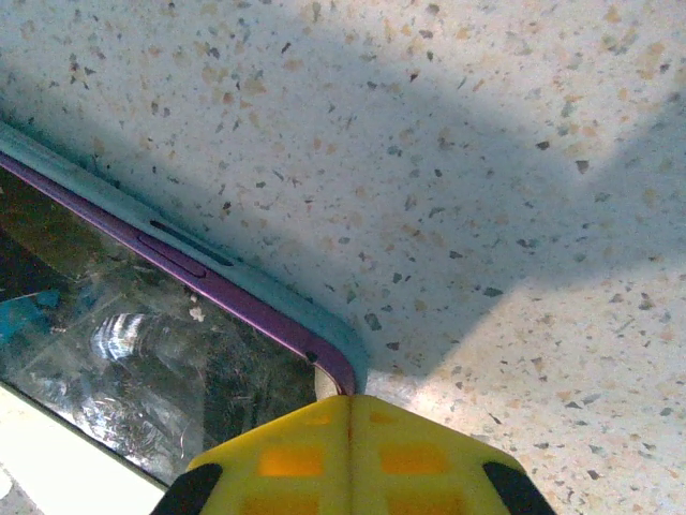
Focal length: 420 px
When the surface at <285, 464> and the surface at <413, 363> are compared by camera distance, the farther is the surface at <413, 363>.
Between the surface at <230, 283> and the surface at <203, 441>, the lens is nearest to the surface at <230, 283>.
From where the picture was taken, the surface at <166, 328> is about 11.0 cm away.
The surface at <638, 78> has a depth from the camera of 7.6 cm.
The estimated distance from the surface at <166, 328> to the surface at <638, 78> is 11.7 cm.
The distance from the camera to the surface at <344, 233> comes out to 9.6 cm.
